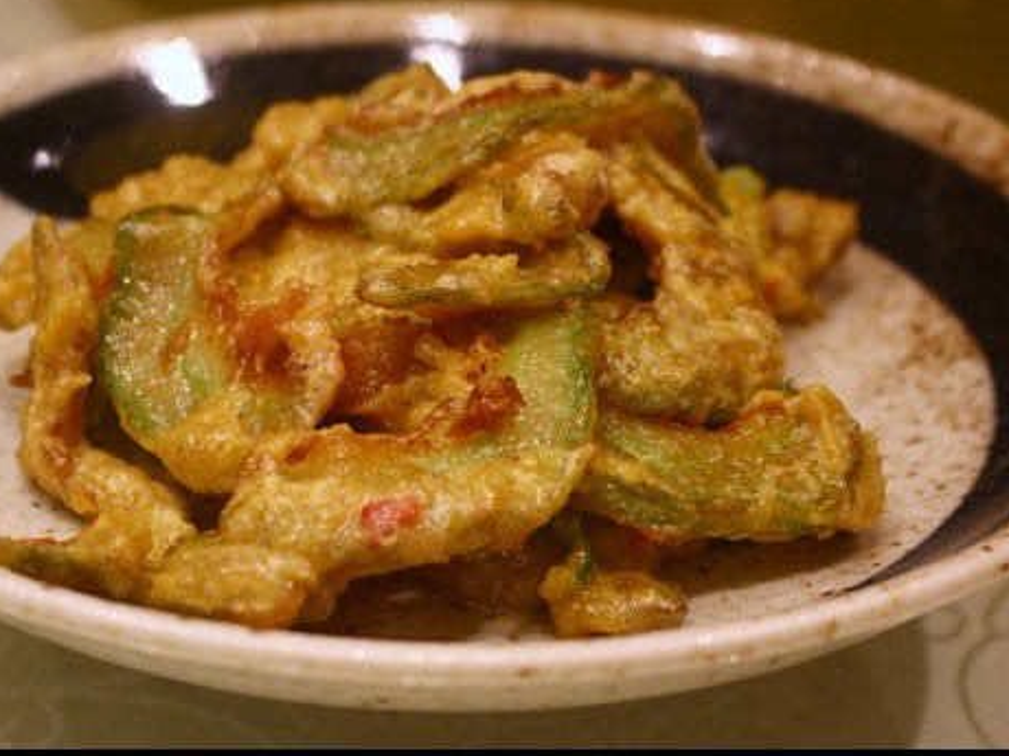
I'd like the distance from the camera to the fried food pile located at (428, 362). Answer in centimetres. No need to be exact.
About 33cm.
